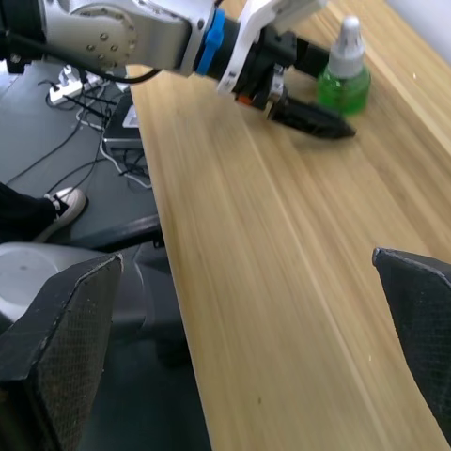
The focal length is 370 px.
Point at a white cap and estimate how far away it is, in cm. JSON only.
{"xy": [346, 56], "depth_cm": 33.0}
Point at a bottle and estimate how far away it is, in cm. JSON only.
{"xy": [344, 84], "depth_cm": 34.1}
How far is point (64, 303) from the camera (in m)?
0.069
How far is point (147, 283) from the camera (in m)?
0.457
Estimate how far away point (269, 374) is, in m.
0.261
